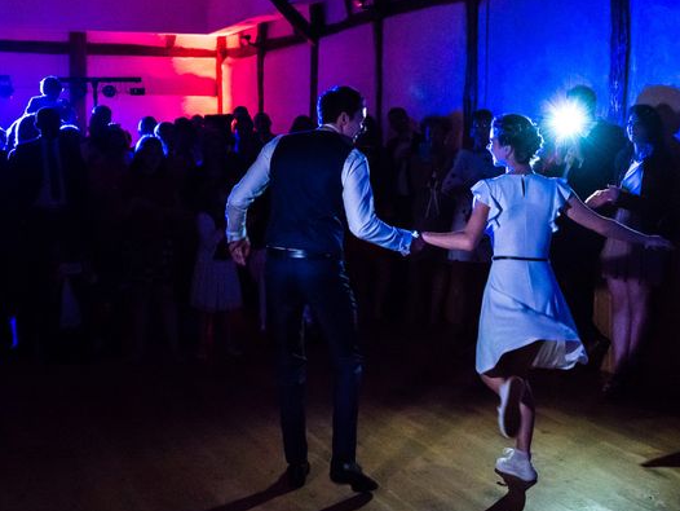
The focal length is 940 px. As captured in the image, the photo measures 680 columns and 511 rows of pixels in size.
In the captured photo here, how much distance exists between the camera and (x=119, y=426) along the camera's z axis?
4.87 m

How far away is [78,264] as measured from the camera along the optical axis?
6.41 metres

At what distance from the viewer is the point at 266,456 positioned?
4.40m

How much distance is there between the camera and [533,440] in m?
4.64

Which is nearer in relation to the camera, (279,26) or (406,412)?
(406,412)

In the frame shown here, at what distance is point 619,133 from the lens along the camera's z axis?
596cm

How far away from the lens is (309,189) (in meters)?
3.67

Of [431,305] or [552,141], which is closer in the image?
[552,141]

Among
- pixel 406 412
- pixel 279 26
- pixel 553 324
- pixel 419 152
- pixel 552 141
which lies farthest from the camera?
pixel 279 26

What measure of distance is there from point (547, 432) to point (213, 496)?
5.95ft

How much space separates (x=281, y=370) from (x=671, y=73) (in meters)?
3.44

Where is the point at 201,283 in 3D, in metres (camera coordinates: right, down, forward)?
(-0.94, 0.19, 6.38)

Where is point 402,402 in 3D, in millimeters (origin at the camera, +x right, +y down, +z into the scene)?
(355, 834, 5328)

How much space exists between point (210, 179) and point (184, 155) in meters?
0.78

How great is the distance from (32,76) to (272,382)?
10.5m

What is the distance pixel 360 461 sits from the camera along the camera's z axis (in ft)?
14.2

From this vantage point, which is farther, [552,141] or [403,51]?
[403,51]

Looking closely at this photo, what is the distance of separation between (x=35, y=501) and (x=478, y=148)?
4.23 meters

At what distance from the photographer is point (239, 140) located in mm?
8625

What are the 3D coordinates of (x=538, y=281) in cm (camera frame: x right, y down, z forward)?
(81, 11, 385)

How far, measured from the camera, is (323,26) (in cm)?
1103

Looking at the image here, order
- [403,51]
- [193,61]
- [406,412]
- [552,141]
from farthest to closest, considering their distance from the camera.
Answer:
[193,61], [403,51], [552,141], [406,412]

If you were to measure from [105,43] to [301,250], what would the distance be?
12483 mm
